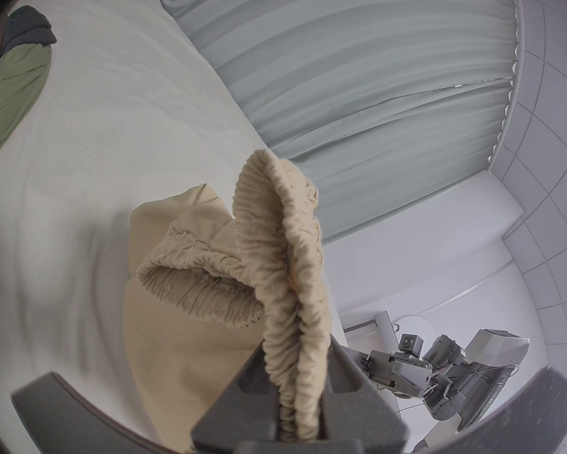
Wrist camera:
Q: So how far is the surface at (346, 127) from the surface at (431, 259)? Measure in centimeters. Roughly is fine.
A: 174 centimeters
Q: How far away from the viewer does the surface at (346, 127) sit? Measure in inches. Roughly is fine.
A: 43 inches
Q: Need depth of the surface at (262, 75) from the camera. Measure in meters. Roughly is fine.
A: 0.81 meters
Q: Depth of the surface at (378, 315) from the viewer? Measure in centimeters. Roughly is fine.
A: 188 centimeters
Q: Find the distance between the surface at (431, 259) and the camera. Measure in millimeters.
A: 1663 millimeters
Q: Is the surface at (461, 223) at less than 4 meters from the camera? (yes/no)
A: Yes
